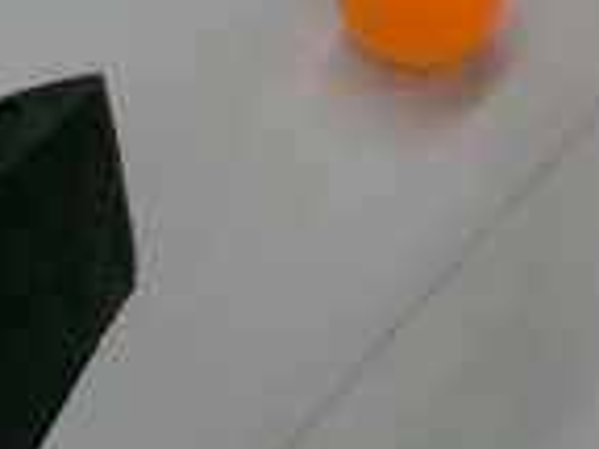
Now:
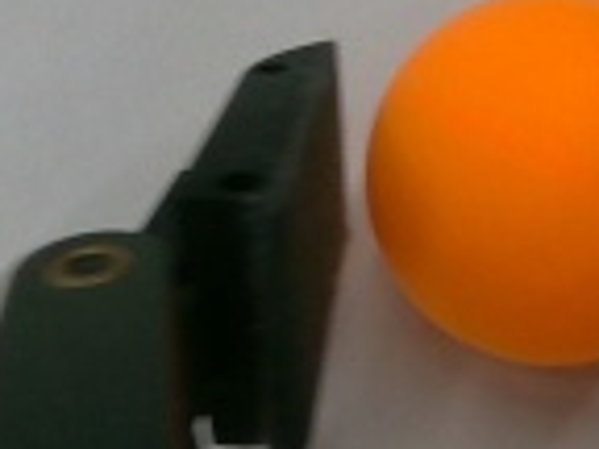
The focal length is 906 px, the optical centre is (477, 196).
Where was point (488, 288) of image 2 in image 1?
[384, 10]
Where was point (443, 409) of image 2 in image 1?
[364, 105]
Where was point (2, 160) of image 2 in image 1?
out of view
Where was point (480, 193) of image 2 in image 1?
out of view
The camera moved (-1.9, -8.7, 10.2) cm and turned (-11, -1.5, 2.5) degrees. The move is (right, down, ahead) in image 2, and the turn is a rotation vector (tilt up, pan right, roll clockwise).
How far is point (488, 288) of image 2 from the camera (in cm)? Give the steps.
In image 1: (384, 10)
Lens distortion: small
With the camera's turn undone = (384, 10) rotated by (11, 1.5, -2.5) degrees = (391, -176)
Shift in y = -176 - 288 = -464 px
Pixels from centre = -176 - 196 = -372 px
Depth = (focal length * move down - pixels from centre * move ahead) / shift = (906 * (-8.7) - (-372) * 10.2) / (-464) = (-7882.2 - (-3794.4)) / (-464) = -4087.8 / (-464) = 8.8 cm
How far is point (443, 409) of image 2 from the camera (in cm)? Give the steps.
In image 1: (364, 105)
Lens distortion: small
With the camera's turn undone = (364, 105) rotated by (11, 1.5, -2.5) degrees = (376, -71)
Shift in y = -71 - 409 = -480 px
Pixels from centre = -71 - 196 = -267 px
Depth = (focal length * move down - pixels from centre * move ahead) / shift = (906 * (-8.7) - (-267) * 10.2) / (-480) = (-7882.2 - (-2723.4)) / (-480) = -5158.8 / (-480) = 10.7 cm
